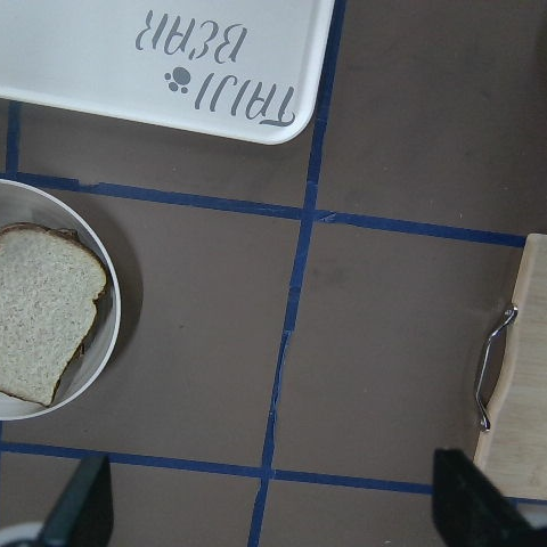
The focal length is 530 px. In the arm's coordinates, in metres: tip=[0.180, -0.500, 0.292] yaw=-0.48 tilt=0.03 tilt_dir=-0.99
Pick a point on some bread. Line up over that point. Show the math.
Bread: pixel (15, 318)
Spot straight below the gripper: (234, 297)
Gap right in the image ≈ -0.172 m
Gap up in the image ≈ -0.005 m
Image right, in the arm's axes = (cos(yaw), sin(yaw)) = (cos(-0.48), sin(-0.48)) = (0.887, -0.462)
Image up, in the arm's axes = (-sin(yaw), cos(yaw)) = (0.462, 0.887)
Move = gap right × image right + gap up × image up = -0.172 × (0.887, -0.462) + (-0.005) × (0.462, 0.887) = (-0.155, 0.075) m
Target = tip + move = (0.180, -0.500) + (-0.155, 0.075) = (0.025, -0.425) m
Length of the move = √((-0.155)² + 0.075²) = 0.172 m
Lined up to begin with (within 0.02 m)? 0.172 ≥ 0.02, so no
